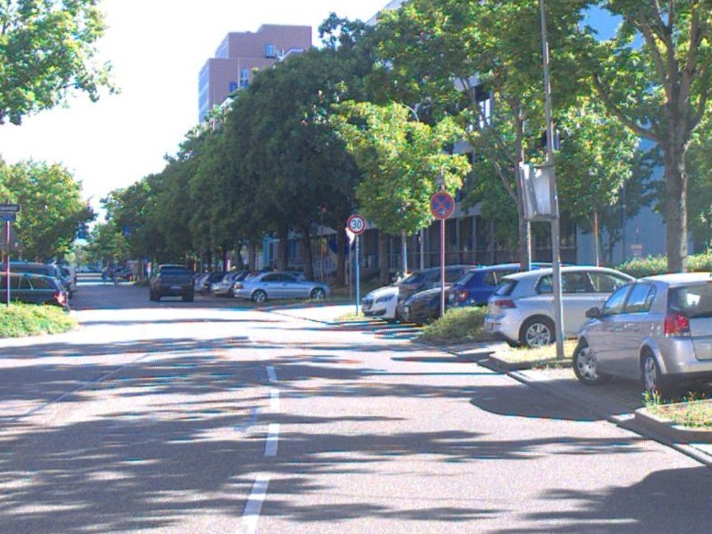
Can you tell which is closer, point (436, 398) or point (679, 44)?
point (436, 398)

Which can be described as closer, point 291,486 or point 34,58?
point 291,486

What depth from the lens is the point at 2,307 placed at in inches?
1502

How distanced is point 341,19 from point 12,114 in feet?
124

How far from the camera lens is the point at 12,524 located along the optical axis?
9.48 m

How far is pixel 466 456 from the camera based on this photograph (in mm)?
12858

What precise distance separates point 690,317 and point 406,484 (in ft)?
23.7

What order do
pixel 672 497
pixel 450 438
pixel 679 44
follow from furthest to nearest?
pixel 679 44 > pixel 450 438 > pixel 672 497

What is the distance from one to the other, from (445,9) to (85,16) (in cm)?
1268

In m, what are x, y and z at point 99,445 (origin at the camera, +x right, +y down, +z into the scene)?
(-2.35, 1.57, 13.79)

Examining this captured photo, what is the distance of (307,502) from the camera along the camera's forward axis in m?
10.1

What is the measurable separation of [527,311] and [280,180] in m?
40.7

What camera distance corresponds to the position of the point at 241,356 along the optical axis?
26.0m

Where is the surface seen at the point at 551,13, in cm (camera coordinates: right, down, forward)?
(329, -406, 2474)

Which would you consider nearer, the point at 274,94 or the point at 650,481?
the point at 650,481

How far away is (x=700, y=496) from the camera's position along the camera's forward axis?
1050 centimetres

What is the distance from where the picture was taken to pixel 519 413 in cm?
1688

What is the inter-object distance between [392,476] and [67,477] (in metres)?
2.51

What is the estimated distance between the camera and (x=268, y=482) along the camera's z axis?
440 inches

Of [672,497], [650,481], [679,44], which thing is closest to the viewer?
[672,497]

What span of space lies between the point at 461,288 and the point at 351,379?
44.9 feet

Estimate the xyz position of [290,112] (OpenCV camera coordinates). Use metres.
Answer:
(-3.01, -6.78, 68.63)

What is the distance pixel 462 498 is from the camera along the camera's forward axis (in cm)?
1040
